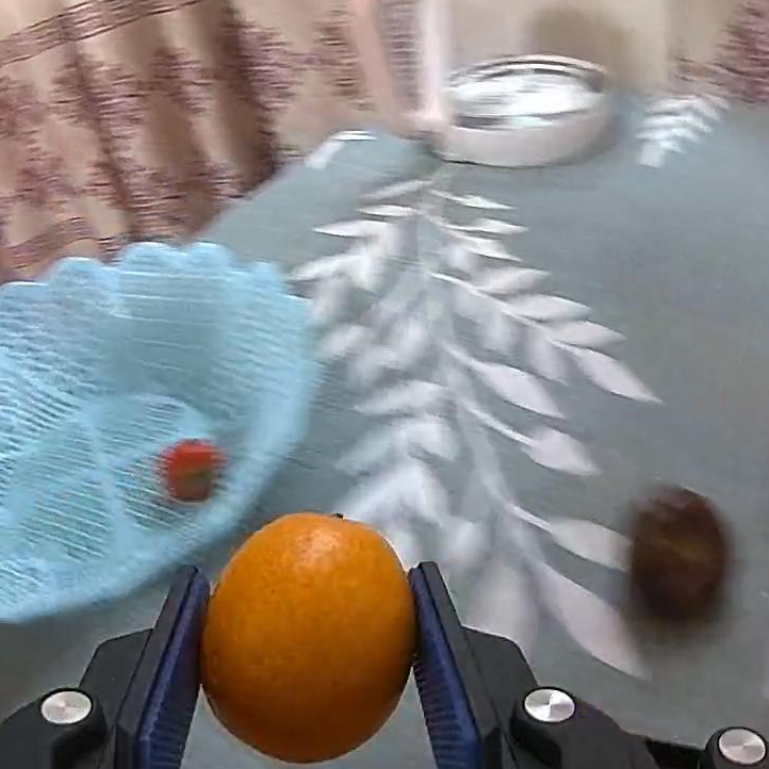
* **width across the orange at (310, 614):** 3.4 cm
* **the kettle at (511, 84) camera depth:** 43.9 cm
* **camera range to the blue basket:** 28.9 cm
